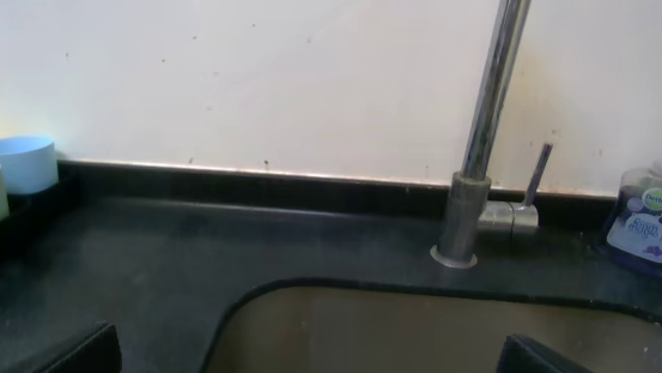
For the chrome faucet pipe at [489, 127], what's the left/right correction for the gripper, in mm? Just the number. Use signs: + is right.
154

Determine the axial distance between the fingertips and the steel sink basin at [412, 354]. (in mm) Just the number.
188

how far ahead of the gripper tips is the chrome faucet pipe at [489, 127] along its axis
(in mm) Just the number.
280

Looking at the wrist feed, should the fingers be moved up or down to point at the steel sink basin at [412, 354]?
down

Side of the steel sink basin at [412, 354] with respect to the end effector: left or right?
right

